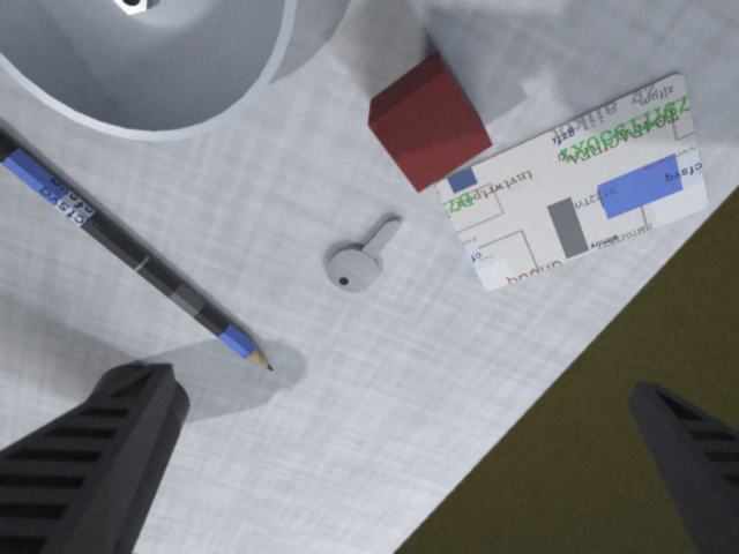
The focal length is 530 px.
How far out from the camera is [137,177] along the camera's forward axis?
0.196m

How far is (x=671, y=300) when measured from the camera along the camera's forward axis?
1.081 meters

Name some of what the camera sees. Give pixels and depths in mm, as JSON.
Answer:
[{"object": "card", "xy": [580, 186], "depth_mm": 192}, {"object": "cube", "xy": [427, 122], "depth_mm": 155}, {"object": "key", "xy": [360, 260], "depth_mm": 209}, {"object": "pencil", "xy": [125, 249], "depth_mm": 205}]

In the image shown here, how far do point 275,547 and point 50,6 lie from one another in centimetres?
30.9

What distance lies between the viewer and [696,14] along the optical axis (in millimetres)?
161

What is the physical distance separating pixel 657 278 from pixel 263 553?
3.184 ft

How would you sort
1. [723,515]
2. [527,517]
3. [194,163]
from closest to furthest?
[723,515] → [194,163] → [527,517]

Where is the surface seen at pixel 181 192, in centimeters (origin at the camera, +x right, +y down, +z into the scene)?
(-7.0, -3.2, 19.9)

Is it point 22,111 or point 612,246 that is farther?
point 612,246

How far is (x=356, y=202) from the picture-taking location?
19.9 cm

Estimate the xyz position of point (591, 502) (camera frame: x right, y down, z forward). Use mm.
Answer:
(613, 622, 1471)

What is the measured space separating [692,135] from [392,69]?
10.4cm

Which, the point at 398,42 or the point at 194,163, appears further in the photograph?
the point at 194,163

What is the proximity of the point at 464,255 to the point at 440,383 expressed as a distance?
71 millimetres

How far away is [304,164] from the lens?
0.191 meters

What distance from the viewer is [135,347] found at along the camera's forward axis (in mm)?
244

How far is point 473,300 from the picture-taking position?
223 mm

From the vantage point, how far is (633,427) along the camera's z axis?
1296mm
